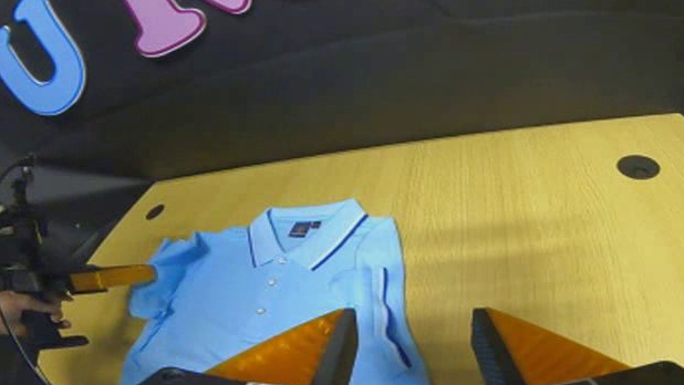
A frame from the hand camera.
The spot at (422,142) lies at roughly 20.5 inches from the camera.
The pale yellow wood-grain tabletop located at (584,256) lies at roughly 10.3 inches from the camera.
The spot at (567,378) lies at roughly 2.6 inches from the camera.
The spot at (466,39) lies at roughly 13.5 inches from the camera.
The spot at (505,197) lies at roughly 14.6 inches from the camera.
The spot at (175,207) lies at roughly 26.3 inches from the camera.
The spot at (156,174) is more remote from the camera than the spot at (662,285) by 20.1 inches.
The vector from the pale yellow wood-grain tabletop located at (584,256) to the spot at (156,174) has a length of 32.3 inches.
